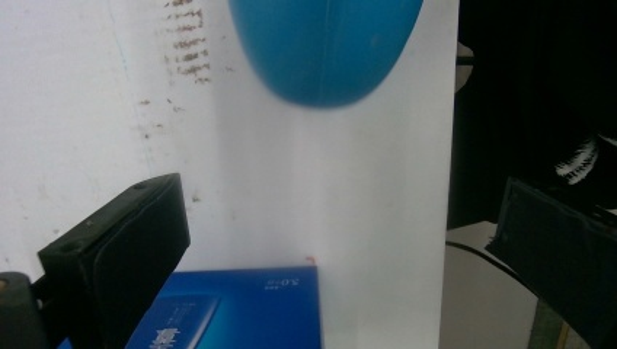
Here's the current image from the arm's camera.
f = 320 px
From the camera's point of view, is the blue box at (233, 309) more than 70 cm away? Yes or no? no
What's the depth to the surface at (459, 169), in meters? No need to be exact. I'd say 0.44 m.
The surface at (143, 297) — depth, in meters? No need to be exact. I'd say 0.07 m.
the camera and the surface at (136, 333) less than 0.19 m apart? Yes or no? no
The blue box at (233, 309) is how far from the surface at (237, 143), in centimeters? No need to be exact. About 15 cm, straight-line.
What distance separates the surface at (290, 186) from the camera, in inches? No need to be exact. Close to 13 in.
